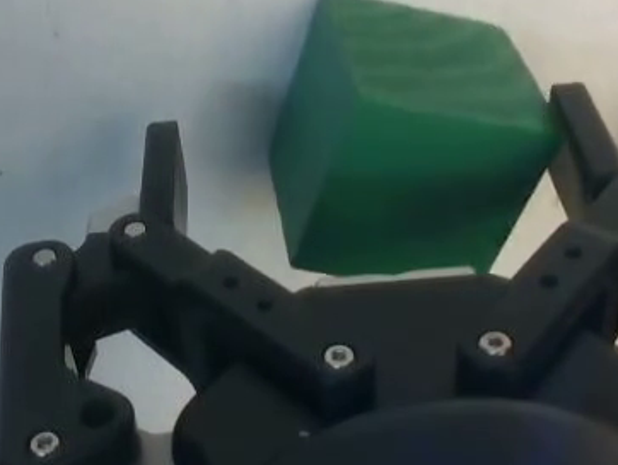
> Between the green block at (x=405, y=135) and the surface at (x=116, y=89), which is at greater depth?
the surface at (x=116, y=89)
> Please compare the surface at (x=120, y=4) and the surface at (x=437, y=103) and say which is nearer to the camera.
the surface at (x=437, y=103)
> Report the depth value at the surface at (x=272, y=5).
10.2 in
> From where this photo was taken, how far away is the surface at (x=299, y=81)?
10.3 in
